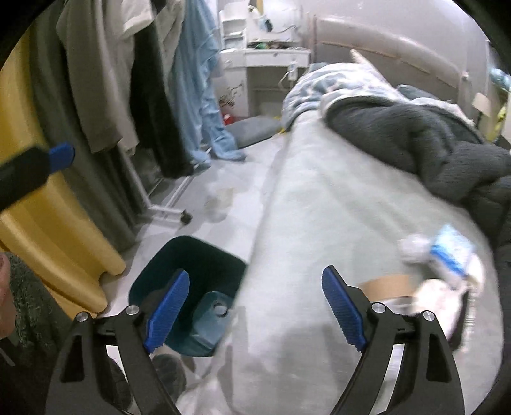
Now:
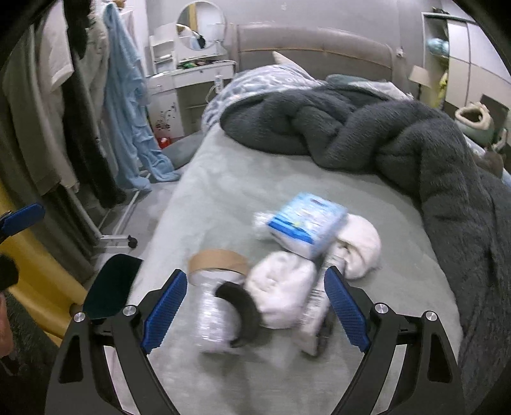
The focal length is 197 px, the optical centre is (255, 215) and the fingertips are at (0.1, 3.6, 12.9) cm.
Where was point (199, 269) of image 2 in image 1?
[390, 298]
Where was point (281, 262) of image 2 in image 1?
[442, 291]
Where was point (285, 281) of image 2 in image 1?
[446, 309]
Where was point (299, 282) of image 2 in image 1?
[454, 310]
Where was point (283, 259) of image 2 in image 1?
[443, 288]
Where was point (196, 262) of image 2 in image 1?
[381, 289]
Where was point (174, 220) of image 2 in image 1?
[301, 219]
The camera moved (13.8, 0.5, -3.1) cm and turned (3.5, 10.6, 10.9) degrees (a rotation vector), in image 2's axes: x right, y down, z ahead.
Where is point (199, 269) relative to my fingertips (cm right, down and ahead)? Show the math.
In image 1: (390, 298)
Lens distortion: too large to triangulate
Depth by eye ≈ 15.9 cm
Right of the camera ≈ -4.7 cm
Down from the camera ≈ 4.7 cm
From the fingertips = (right, down, depth) − fingertips = (-4.7, 4.7, 15.9) − (0.1, 3.6, 12.9) = (-4.8, 1.1, 3.0) cm
Between the fingers? no
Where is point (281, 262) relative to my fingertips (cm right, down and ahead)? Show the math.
In image 1: (442, 291)
Lens distortion: too large to triangulate
Depth by eye ≈ 16.6 cm
Right of the camera ≈ 2.3 cm
Down from the camera ≈ 4.1 cm
From the fingertips = (right, down, depth) − fingertips = (2.3, 4.1, 16.6) − (0.1, 3.6, 12.9) = (2.2, 0.5, 3.7) cm
Between the fingers? no
